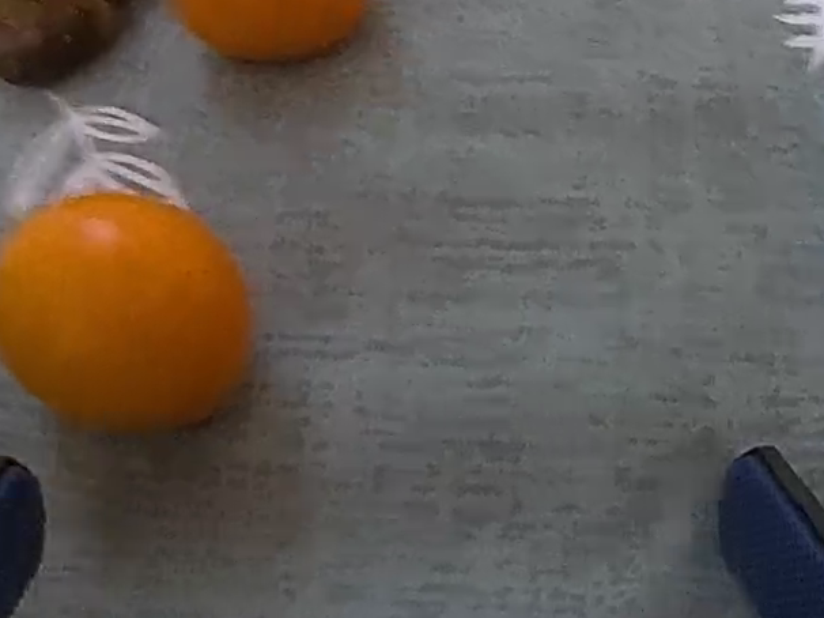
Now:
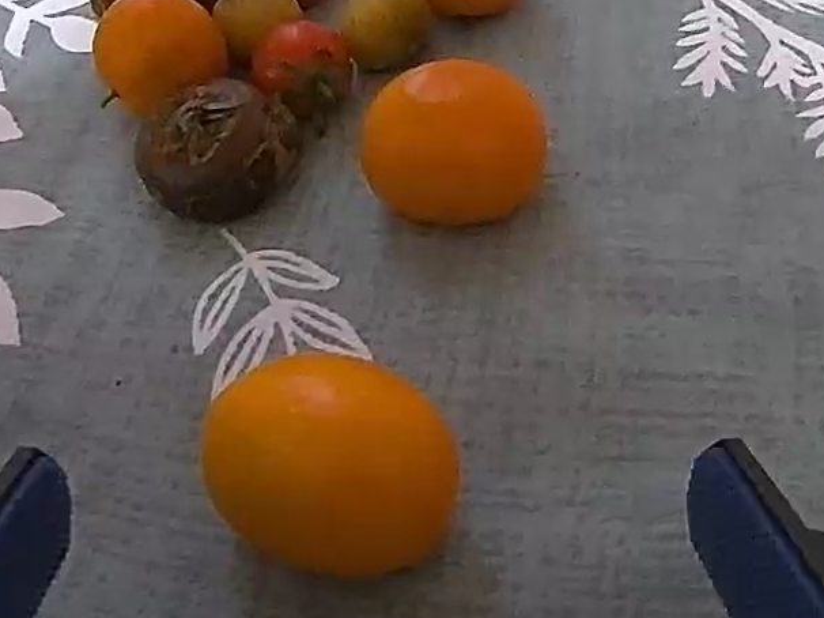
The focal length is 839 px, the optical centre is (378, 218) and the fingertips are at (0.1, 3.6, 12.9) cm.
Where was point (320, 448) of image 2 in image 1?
[102, 294]
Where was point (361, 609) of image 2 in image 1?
[155, 473]
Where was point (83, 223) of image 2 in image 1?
out of view
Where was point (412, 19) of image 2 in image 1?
out of view
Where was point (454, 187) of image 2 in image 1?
[268, 16]
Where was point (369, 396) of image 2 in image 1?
[153, 235]
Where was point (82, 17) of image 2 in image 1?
out of view
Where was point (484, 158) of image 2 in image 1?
out of view
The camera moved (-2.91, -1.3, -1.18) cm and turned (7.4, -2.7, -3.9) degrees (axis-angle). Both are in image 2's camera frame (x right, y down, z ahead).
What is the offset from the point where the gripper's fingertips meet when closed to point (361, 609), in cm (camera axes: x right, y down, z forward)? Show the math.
Same point in image 1: (155, 473)
Lens distortion: significant, but it mostly cancels in the depth
With the camera's turn undone = (155, 473) rotated by (-7.4, 2.7, 3.9) degrees = (166, 577)
Shift in x = 166 - 361 = -195 px
Pixels from centre = 166 - 378 = -212 px
Depth = (focal length * move right - pixels from centre * move ahead) / shift = (839 * (-2.91) - (-212) * (-1.18)) / (-195) = (-2441.49 - 250.16) / (-195) = -2691.65 / (-195) = 13.8 cm
Right of the camera ≈ -0.3 cm
Down from the camera ≈ 7.0 cm
Offset = (right, down, depth) - fingertips = (-0.3, 7.0, 13.8) - (0.1, 3.6, 12.9) = (-0.4, 3.4, 0.9) cm
Would closing now pinch that exact spot? no
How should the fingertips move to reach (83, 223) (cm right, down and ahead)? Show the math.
Same point in image 1: out of view, so can't triangulate
Estimated depth ≈ 21.2 cm
Right of the camera ≈ -7.8 cm
Down from the camera ≈ 0.1 cm
Offset = (right, down, depth) - fingertips = (-7.8, 0.1, 21.2) - (0.1, 3.6, 12.9) = (-7.9, -3.5, 8.3) cm
Would closing now pinch that exact spot? no
